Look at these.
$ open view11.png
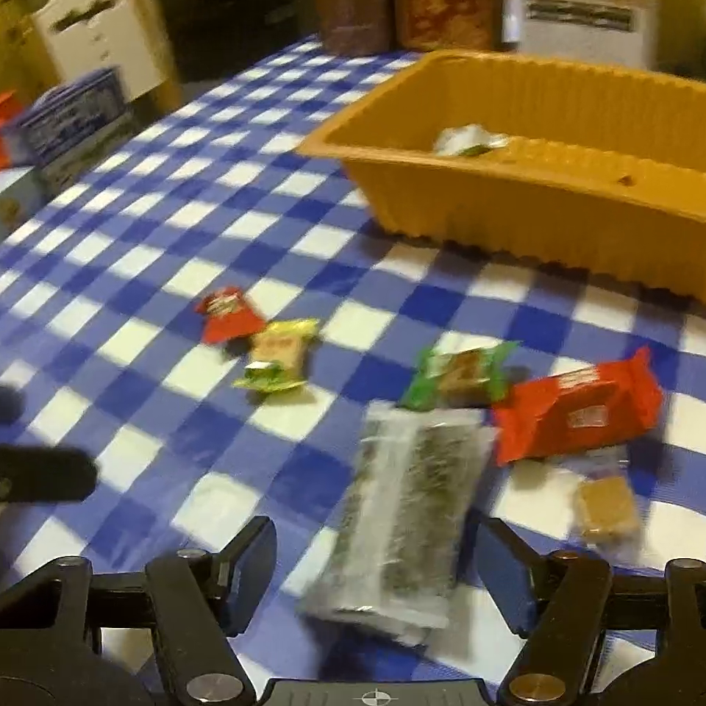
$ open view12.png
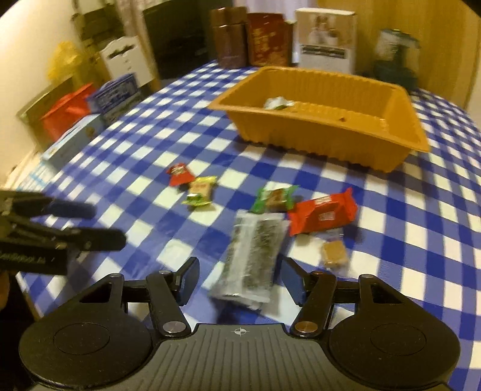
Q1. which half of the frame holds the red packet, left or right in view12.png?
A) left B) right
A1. B

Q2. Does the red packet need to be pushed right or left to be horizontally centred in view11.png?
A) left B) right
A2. A

